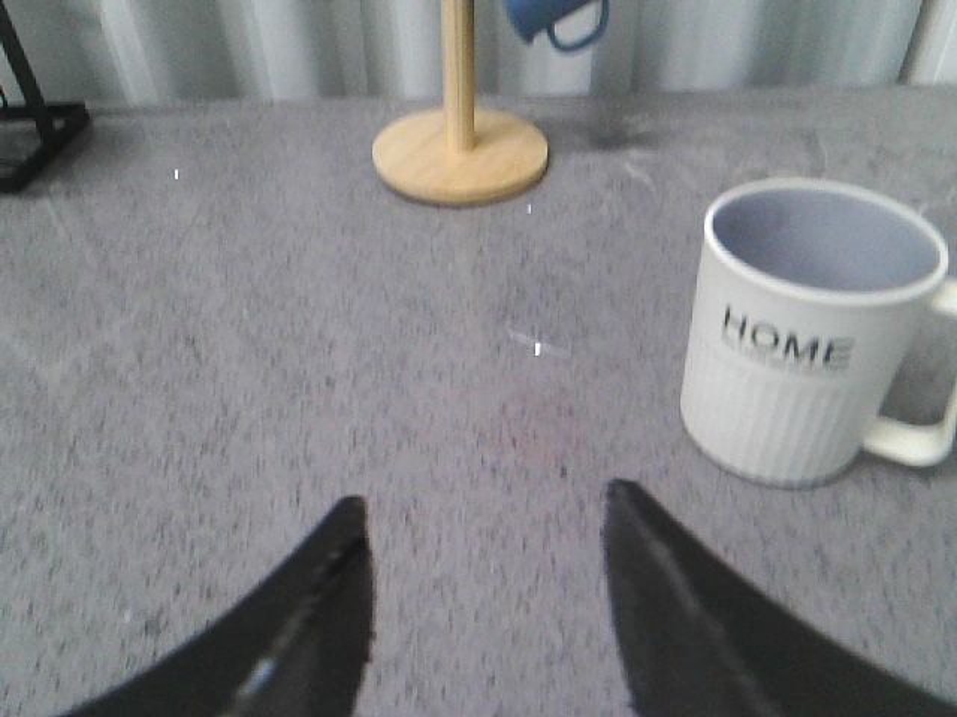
**What distance is the cup from the robot's fingertips (cm)? A rough figure will do.**
18

